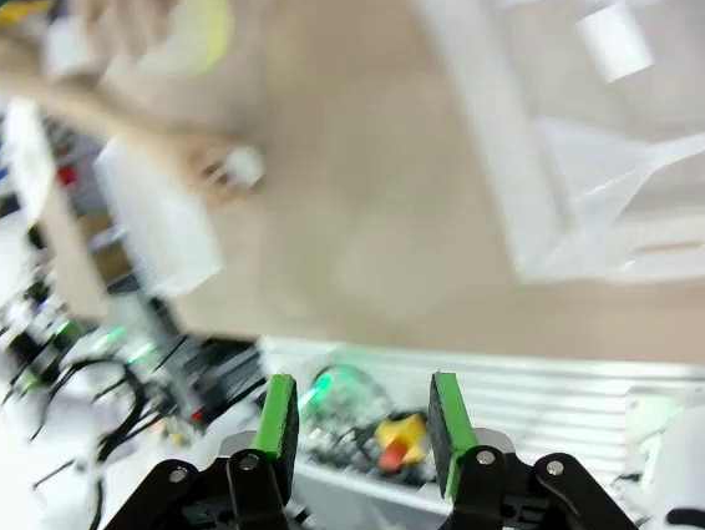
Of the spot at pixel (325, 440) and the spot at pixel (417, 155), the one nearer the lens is the spot at pixel (417, 155).
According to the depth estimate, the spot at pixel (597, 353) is 14 inches from the camera.
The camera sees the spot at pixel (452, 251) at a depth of 17 inches.
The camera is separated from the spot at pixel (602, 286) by 13 inches.
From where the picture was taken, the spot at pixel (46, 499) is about 126 inches away.
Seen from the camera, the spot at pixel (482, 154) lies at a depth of 15 inches.
